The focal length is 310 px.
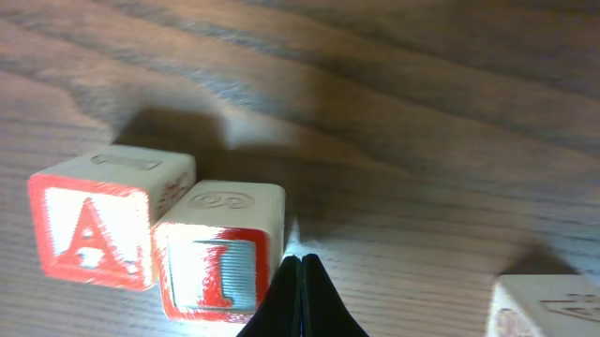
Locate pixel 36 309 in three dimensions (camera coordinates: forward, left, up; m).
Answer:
(0.125, 0.108, -0.059)

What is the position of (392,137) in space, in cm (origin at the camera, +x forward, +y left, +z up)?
(9.4, -2.9, 0.9)

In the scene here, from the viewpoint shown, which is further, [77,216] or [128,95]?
[128,95]

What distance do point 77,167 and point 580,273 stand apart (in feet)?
0.53

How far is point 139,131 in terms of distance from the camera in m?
0.10

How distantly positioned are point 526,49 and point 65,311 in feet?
0.62

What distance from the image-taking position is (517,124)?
90mm

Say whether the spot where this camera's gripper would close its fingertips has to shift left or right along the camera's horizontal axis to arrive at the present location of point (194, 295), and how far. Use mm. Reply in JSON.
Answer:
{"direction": "left", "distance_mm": 27}

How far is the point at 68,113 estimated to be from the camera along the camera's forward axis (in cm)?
9.8

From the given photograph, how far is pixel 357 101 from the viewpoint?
91mm

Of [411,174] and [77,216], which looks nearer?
[77,216]

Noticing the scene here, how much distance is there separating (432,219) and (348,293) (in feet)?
0.14

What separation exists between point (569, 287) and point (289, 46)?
0.385ft

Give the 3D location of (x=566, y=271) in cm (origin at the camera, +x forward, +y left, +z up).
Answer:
(10.5, -9.3, -3.6)

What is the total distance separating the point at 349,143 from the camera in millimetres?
95

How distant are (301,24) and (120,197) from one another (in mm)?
66

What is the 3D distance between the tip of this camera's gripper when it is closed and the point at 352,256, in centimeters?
2.4

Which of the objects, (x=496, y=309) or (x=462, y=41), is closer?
(x=462, y=41)

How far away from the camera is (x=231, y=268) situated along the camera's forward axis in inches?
3.04

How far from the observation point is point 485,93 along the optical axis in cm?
8.8

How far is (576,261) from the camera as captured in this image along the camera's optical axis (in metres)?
0.10

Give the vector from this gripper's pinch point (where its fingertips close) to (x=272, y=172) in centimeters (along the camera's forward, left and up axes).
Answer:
(0.5, 0.8, 3.3)

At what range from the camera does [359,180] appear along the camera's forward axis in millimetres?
99

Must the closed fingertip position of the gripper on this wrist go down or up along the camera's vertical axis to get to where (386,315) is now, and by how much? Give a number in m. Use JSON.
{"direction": "down", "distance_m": 0.021}
